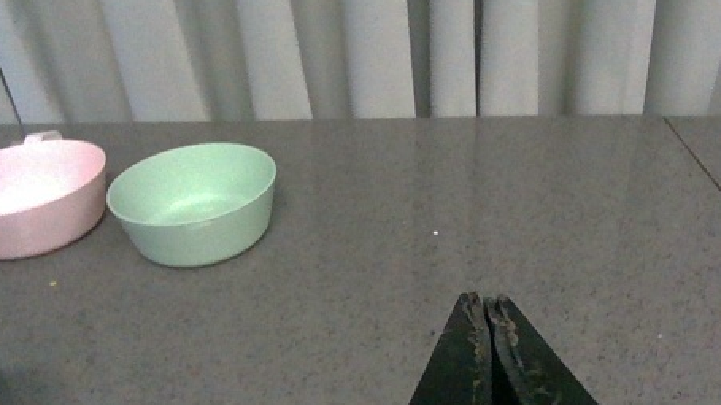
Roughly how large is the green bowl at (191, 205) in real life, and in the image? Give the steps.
Real span ≈ 10.9 cm
Edge pixels: (108, 204), (270, 204)
Span in the image = 270 - 108 = 162 px
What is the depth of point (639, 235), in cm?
46.3
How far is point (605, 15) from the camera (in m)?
0.613
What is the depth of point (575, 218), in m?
0.486
